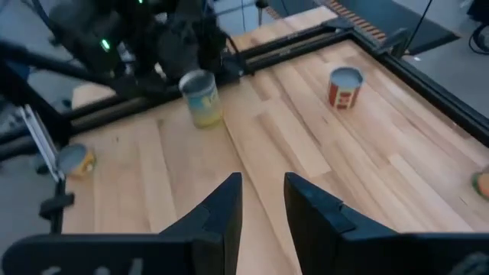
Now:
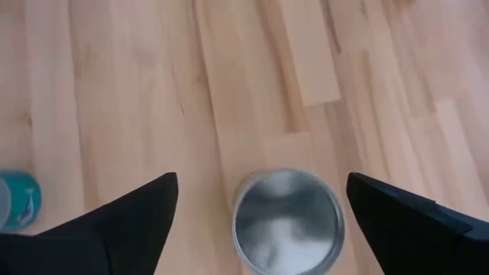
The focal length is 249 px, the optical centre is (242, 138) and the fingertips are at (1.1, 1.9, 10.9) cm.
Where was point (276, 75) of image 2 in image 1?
[289, 165]
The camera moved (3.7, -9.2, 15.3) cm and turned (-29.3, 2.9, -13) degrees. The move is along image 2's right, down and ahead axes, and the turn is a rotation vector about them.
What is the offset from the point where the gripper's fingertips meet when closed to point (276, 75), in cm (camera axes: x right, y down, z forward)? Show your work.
In image 1: (289, 165)
Lens distortion: small
Without the rotation = (289, 165) rotated by (29.3, -2.9, 13) degrees = (286, 43)
Shift in y = 43 - 75 = -32 px
Pixels from centre = 43 - 138 = -95 px
Depth = (focal length * move down - pixels from centre * move ahead) / shift = (249 * (-9.2) - (-95) * 15.3) / (-32) = (-2290.8 - (-1453.5)) / (-32) = -837.3 / (-32) = 26.2 cm
Right of the camera = (x - centre x) * depth / focal length = (276 - 242) * 26.2 / 249 = 3.6 cm
Down from the camera = (y - centre y) * depth / focal length = (75 - 138) * 26.2 / 249 = -6.6 cm
From the fingertips = (right, down, depth) - fingertips = (3.6, -6.6, 26.2) - (1.1, 1.9, 10.9) = (2.5, -8.5, 15.3) cm
Between the fingers? no
